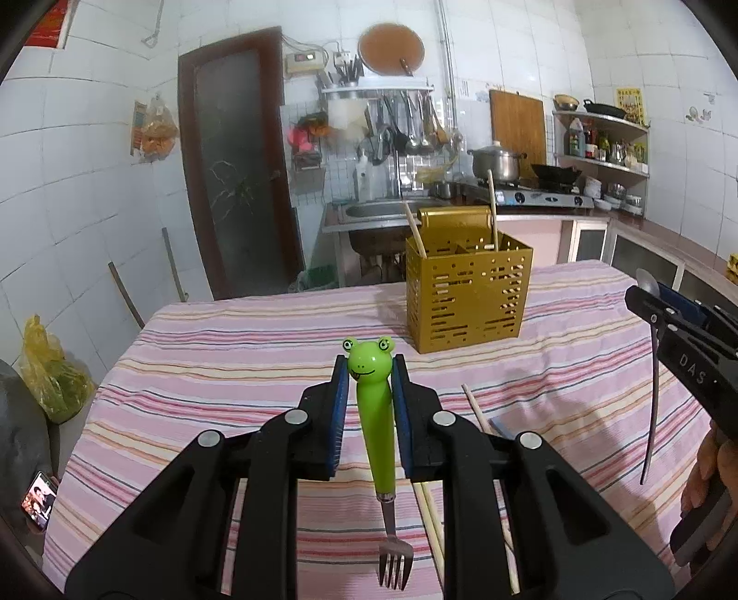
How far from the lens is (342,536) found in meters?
0.156

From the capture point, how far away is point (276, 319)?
17.25 inches

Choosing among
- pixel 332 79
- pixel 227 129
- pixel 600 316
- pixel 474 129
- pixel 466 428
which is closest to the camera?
pixel 466 428

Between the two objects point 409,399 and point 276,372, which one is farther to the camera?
point 276,372

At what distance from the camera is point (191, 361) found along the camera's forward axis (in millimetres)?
342

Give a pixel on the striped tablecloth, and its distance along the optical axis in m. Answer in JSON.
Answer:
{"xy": [231, 369], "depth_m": 0.333}

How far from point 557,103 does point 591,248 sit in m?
1.071

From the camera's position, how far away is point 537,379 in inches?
10.97

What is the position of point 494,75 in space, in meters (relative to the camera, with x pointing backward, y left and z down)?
(-1.242, -0.772, -1.346)

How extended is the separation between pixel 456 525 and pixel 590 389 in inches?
12.86

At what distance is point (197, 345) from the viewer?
1.232 feet

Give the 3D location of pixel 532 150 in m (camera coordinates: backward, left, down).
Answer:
(-1.452, -1.054, -0.925)

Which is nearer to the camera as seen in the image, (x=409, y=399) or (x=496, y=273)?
(x=409, y=399)

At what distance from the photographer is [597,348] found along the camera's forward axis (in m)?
0.299

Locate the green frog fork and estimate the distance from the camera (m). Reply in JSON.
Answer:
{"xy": [373, 425], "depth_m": 0.110}

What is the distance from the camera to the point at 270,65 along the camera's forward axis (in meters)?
1.119

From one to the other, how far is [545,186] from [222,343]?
5.305 ft

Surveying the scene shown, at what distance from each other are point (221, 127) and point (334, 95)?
662 mm

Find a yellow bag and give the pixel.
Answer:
(50, 369)

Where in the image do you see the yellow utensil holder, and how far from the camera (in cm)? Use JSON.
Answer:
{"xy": [467, 296], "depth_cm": 32.4}

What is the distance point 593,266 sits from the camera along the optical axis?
51.4 cm
